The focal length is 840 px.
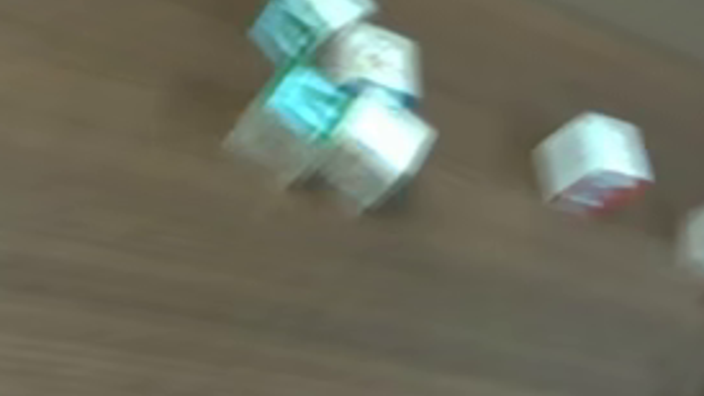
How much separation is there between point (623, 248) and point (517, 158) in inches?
2.51

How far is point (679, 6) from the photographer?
1.611 ft

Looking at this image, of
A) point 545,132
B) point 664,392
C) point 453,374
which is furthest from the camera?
point 545,132

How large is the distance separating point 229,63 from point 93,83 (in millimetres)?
61

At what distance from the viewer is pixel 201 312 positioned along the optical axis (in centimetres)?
27.3

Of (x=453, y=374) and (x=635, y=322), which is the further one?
(x=635, y=322)

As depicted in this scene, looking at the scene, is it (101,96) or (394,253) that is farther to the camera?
(394,253)

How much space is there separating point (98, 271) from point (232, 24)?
0.130m

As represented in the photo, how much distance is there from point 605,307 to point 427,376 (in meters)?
0.108

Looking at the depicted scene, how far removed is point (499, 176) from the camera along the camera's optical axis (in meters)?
0.383

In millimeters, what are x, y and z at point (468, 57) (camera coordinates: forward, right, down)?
(414, 55, -67)

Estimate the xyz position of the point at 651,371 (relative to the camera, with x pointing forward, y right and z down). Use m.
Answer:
(0.372, 0.125, 0.074)

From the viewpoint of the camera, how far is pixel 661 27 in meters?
0.504

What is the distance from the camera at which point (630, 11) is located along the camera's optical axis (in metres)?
0.492

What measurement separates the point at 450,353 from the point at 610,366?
0.081 m

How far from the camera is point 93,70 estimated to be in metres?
0.296

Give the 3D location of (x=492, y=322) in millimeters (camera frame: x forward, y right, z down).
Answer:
(338, 54, 49)

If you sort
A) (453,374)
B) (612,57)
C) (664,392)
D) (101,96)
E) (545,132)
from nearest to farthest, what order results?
(101,96), (453,374), (664,392), (545,132), (612,57)

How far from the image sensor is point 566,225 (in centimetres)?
39.0

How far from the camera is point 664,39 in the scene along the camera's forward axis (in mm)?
512

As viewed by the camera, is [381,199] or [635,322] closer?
[381,199]

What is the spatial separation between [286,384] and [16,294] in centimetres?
9.3

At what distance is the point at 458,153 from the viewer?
0.376 meters
